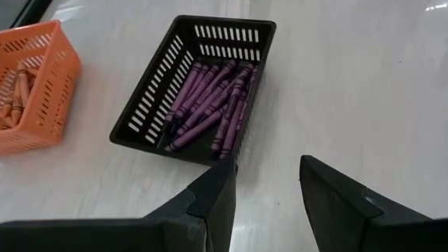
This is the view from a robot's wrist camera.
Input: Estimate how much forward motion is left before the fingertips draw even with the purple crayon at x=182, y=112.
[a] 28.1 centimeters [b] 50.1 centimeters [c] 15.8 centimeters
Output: c
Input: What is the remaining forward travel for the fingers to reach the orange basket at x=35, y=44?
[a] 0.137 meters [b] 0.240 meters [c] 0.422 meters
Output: b
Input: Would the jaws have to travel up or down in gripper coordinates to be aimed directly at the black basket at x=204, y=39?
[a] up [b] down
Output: a
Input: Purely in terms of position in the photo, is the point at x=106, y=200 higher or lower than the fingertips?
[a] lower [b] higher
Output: a
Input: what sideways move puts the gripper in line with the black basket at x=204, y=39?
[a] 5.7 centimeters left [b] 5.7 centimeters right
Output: a
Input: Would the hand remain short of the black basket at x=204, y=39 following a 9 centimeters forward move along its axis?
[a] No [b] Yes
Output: b
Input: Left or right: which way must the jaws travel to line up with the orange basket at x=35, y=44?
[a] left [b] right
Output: a
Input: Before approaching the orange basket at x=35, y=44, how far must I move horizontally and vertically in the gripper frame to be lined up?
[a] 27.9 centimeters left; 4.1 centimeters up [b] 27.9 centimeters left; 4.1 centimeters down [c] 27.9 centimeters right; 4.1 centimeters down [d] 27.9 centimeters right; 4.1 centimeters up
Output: a
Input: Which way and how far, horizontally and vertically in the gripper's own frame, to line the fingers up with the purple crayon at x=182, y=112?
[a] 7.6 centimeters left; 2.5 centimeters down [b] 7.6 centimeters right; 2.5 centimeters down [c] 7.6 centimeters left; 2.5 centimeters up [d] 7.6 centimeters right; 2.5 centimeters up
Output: a
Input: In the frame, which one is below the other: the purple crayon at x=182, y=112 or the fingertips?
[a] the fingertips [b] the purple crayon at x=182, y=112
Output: a
